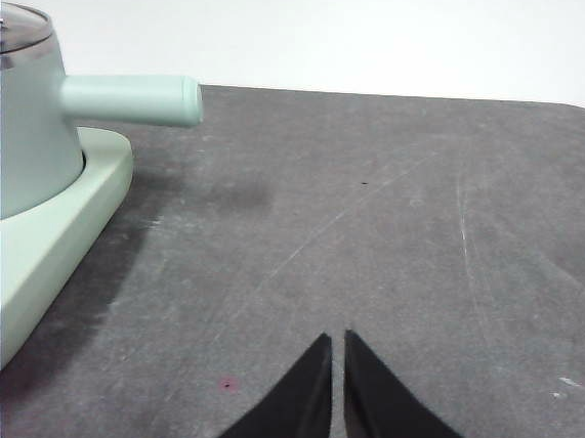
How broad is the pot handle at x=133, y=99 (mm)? 28 mm
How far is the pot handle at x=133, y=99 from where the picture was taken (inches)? 11.0 in
